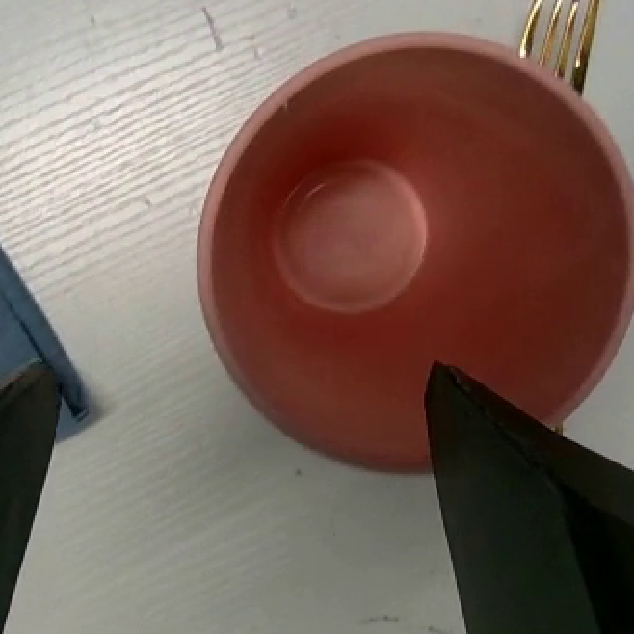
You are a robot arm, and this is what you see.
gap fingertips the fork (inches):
8.0
